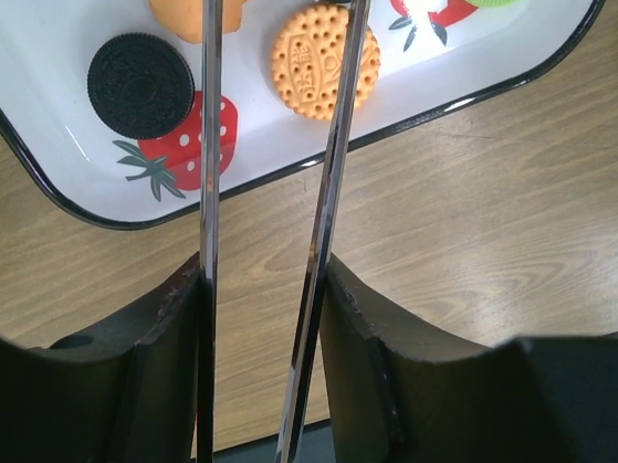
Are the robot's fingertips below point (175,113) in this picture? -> yes
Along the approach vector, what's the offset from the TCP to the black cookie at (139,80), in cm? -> around 8.1 cm
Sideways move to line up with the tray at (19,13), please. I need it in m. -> 0.105 m left
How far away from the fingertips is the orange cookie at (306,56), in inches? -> around 3.6 in
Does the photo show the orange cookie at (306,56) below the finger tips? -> no
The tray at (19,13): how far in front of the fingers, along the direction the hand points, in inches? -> around 4.0 in
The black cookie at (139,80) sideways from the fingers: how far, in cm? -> 5.3 cm left
